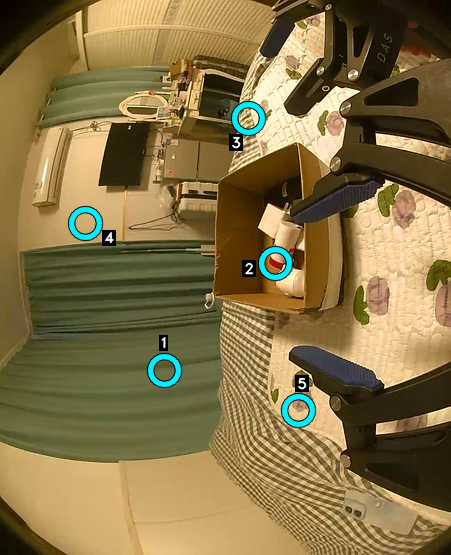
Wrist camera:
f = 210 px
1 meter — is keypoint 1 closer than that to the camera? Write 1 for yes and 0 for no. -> 0
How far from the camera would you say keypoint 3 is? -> Around 0.441 meters
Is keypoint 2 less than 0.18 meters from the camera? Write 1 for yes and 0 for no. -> 0
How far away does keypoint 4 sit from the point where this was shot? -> Around 1.646 meters
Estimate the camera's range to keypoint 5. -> Around 0.297 meters
